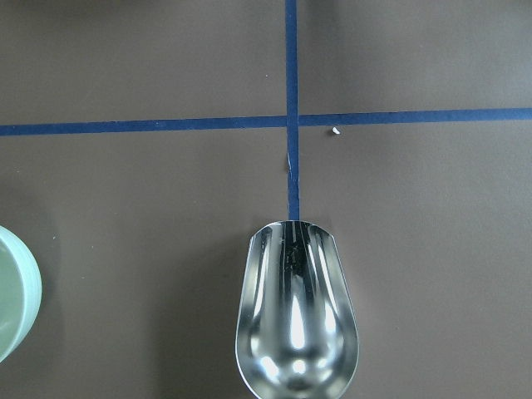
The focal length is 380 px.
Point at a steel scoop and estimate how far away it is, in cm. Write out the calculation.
Location: (296, 342)
Opposite edges: (239, 310), (352, 310)
Size in pixels = 352 − 239 = 113 px
Physical size ≈ 9.3 cm
Distance = focal length × physical size ÷ size in pixels = 380 × 9.3 ÷ 113 = 31.3 cm
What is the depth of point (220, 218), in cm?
34.7
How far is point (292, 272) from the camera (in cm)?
32.1
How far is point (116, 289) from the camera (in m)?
0.35
